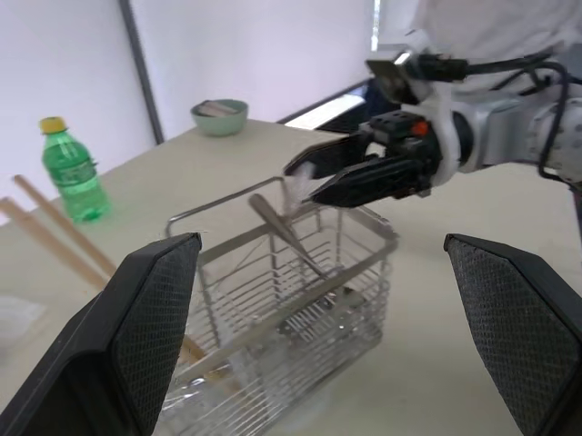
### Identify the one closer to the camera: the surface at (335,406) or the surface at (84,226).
The surface at (335,406)

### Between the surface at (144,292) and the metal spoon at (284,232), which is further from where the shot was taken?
The metal spoon at (284,232)

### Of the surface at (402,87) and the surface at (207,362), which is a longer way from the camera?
The surface at (402,87)

